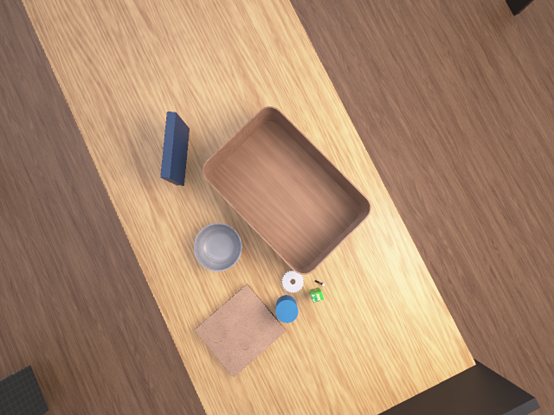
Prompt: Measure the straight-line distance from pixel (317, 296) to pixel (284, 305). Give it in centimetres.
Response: 8 cm

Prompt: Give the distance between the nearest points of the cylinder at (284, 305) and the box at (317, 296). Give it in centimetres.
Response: 4 cm

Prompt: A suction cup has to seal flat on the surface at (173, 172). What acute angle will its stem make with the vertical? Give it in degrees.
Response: 88 deg

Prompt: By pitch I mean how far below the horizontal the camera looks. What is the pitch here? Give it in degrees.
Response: 86 deg

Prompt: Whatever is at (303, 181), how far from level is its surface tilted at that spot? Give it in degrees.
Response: 0 deg

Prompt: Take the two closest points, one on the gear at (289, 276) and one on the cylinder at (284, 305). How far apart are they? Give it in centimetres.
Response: 1 cm

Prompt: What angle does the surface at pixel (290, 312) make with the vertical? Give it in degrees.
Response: 90 deg

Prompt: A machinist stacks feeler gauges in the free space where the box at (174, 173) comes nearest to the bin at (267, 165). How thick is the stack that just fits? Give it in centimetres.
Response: 6 cm

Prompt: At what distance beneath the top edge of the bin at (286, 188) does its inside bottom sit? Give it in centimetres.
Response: 9 cm

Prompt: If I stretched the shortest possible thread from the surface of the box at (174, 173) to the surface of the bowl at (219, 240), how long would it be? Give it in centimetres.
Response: 12 cm

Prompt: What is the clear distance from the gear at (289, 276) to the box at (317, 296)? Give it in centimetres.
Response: 2 cm

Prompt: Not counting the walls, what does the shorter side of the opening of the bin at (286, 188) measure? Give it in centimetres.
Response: 22 cm

